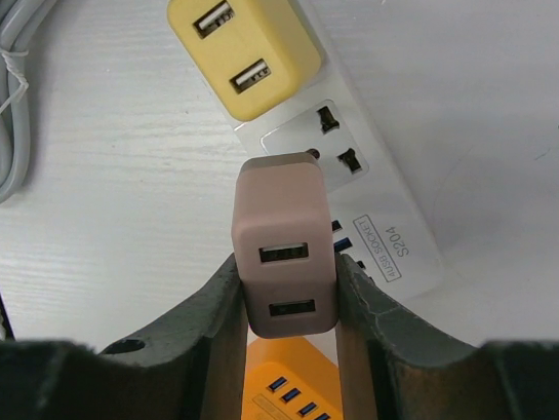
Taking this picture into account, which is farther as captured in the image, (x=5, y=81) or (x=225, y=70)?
(x=5, y=81)

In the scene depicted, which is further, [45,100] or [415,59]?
[45,100]

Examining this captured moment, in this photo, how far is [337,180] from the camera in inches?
7.13

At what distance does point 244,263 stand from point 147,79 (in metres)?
0.133

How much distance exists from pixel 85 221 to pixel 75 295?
0.052 m

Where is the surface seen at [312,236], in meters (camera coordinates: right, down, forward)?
(0.008, 0.007, 0.112)

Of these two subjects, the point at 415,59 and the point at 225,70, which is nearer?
the point at 225,70

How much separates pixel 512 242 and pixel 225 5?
17.1 cm

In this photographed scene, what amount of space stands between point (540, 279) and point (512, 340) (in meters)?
0.038

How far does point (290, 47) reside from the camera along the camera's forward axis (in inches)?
4.97

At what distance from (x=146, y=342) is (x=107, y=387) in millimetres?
35

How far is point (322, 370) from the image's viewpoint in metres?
0.241

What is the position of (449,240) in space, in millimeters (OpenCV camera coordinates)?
(84, 15, 214)

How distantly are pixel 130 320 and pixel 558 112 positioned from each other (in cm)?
24.9

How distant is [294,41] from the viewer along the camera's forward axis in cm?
13.2

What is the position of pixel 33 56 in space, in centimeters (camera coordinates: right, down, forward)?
(-11.8, -7.4, 21.7)

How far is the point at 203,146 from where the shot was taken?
21.8 cm

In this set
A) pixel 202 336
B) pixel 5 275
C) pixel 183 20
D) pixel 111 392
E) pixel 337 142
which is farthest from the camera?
pixel 5 275

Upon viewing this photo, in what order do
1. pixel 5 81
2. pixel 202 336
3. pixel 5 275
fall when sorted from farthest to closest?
pixel 5 275
pixel 5 81
pixel 202 336

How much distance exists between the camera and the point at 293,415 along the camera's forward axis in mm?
233

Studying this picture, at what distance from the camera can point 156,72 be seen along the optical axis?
0.685 feet

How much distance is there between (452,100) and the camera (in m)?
0.190

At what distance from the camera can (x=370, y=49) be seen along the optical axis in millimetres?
188
